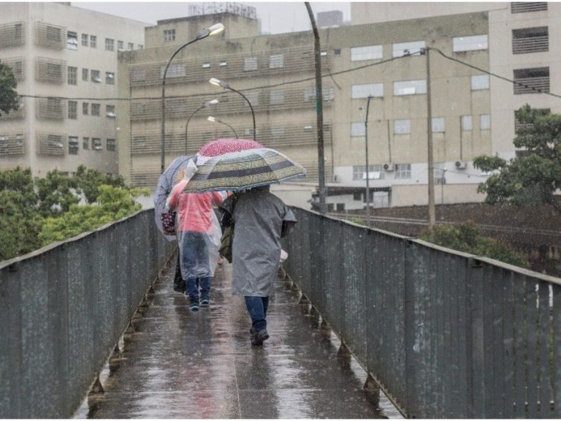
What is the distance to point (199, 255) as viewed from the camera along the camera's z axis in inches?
489

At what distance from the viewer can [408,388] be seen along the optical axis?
6.57 m

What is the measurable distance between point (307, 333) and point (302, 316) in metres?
1.47

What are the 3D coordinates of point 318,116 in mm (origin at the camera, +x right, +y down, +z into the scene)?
(655, -1636, 19243)

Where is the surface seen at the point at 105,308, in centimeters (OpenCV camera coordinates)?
(-139, 77, 871)

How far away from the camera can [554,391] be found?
157 inches

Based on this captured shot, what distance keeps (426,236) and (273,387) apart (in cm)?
5532

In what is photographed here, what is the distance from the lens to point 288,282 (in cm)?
1690

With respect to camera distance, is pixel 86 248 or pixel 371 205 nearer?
pixel 86 248

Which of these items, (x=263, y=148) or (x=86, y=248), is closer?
(x=86, y=248)

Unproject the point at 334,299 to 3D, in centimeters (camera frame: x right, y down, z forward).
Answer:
(50, 83, 1027)

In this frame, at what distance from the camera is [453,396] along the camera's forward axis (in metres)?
5.44

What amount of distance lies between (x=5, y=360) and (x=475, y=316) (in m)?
2.11

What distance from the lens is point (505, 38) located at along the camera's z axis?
76.9 m

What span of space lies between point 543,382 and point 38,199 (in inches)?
2779

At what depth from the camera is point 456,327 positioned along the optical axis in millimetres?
5396

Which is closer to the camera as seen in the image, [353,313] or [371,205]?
[353,313]

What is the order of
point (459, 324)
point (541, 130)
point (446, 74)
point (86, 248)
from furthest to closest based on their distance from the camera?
point (446, 74), point (541, 130), point (86, 248), point (459, 324)

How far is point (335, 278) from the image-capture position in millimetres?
10119

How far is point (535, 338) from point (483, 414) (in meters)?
0.80

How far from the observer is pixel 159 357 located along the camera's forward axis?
9413 mm

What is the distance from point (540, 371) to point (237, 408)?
137 inches

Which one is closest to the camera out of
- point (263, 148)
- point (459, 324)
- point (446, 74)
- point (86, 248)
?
point (459, 324)
